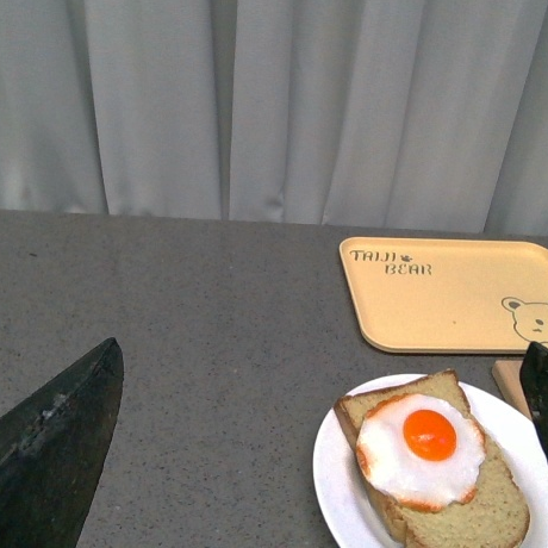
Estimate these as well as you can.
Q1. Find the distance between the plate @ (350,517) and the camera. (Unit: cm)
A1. Approx. 32.8 cm

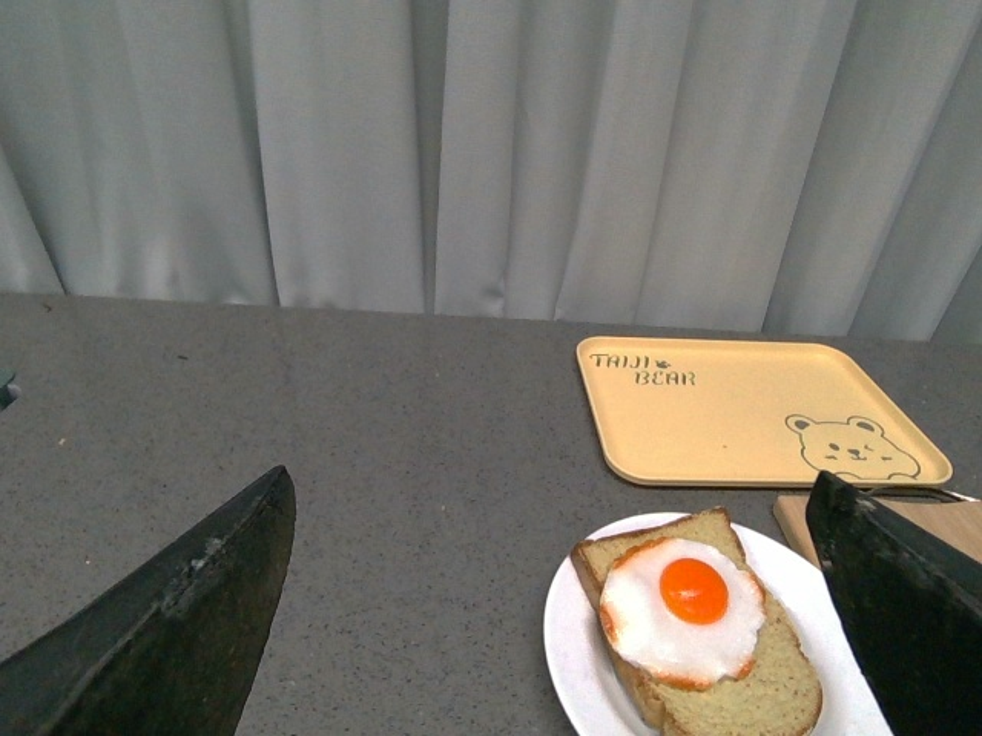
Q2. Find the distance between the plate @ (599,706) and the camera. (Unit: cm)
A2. Approx. 32.6 cm

